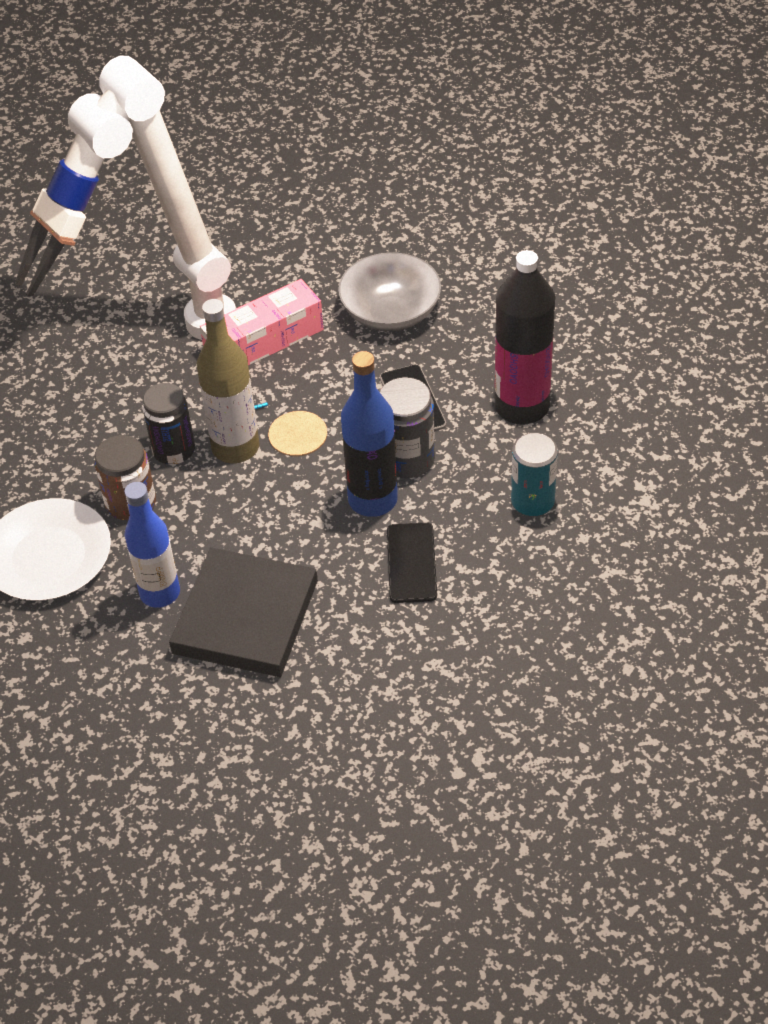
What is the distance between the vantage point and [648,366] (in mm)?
2753

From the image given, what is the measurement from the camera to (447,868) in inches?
86.70

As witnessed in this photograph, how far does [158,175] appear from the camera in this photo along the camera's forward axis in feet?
8.363

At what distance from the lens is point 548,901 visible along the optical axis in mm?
2167

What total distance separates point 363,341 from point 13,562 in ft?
2.249

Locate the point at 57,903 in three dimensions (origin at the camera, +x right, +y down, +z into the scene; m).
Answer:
(-0.420, 0.504, 2.193)

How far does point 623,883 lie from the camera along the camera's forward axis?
2.179m

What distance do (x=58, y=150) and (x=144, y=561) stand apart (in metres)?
1.095

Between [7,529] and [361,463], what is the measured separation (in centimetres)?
55.1

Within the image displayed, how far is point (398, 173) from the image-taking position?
3.082m

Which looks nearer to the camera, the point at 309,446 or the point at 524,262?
the point at 524,262

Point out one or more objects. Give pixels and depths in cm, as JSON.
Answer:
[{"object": "jar", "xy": [121, 470], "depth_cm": 250.3}, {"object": "phone", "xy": [411, 562], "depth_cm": 250.9}]

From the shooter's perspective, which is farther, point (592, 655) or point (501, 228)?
point (501, 228)

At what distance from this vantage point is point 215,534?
8.426 ft

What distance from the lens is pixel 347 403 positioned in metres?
2.438

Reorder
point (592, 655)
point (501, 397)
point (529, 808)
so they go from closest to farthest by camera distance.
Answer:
point (529, 808) → point (592, 655) → point (501, 397)

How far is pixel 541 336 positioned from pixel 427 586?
0.413 metres

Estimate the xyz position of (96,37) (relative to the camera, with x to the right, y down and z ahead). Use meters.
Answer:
(-0.570, -0.941, 3.382)
